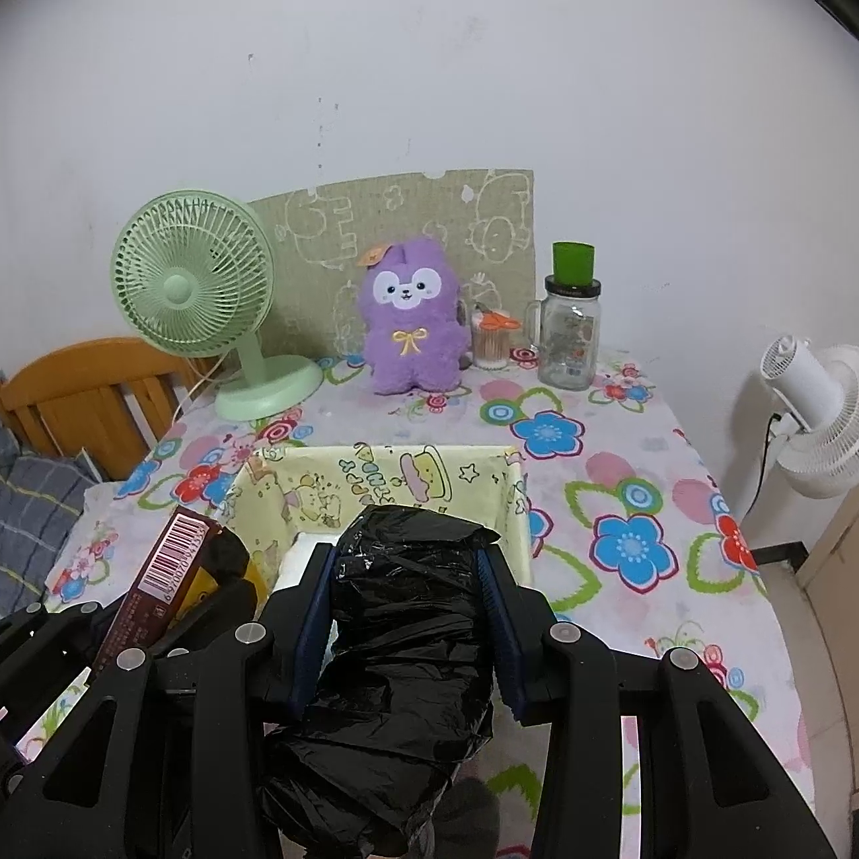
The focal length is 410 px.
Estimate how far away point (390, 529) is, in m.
0.117
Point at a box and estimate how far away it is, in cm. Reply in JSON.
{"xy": [286, 490], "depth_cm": 31.3}
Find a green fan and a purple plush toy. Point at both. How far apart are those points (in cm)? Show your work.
Green fan: at (191, 258), depth ≈ 36.2 cm
Purple plush toy: at (408, 297), depth ≈ 49.9 cm
Offset in the image plane ≈ 23.7 cm
Depth offset = 49.9 − 36.2 = 13.7 cm
Straight-line distance = √(offset in the image plane² + depth offset²) = √(23.7² + 13.7²) = 27.4 cm
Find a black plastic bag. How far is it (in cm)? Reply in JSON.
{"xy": [400, 708], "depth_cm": 7.4}
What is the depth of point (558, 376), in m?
0.495
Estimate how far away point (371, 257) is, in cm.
52.9
